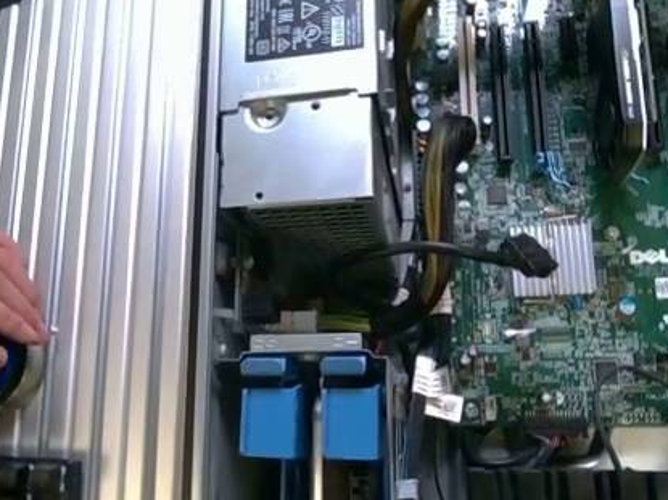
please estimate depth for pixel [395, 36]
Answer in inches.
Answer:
14.7 inches.
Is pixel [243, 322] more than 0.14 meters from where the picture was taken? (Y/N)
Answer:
Y.
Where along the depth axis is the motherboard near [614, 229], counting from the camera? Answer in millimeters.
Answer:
376 millimeters.
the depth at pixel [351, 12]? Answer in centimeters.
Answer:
27.2 centimeters.
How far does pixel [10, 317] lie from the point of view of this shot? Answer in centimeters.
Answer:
40.3 centimeters.
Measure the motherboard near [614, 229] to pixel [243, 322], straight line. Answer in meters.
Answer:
0.229 meters.
